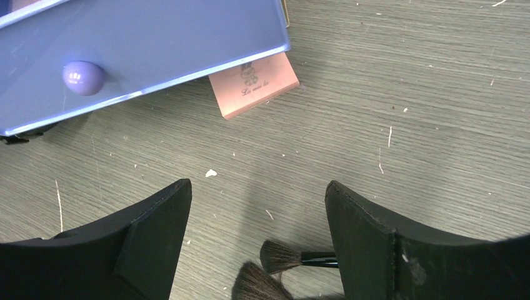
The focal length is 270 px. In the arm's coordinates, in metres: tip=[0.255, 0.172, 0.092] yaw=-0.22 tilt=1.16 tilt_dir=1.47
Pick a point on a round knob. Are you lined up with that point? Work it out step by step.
Round knob: at (83, 75)
Where the gripper would land if it went straight down: (283, 199)
Error right in the image ~ -0.075 m
Error up in the image ~ 0.051 m
Image right, in the arm's axes = (cos(yaw), sin(yaw)) = (cos(-0.22), sin(-0.22)) = (0.976, -0.218)
Image up, in the arm's axes = (-sin(yaw), cos(yaw)) = (0.218, 0.976)
Move = error right * image right + error up * image up = -0.075 * (0.976, -0.218) + 0.051 * (0.218, 0.976) = (-0.062, 0.066) m
New position = tip + move = (0.255, 0.172) + (-0.062, 0.066) = (0.193, 0.238) m
Distance to move = sqrt((-0.062)**2 + 0.066**2) = 0.091 m
Lined up (within 0.02 m)? 0.091 >= 0.02, so no
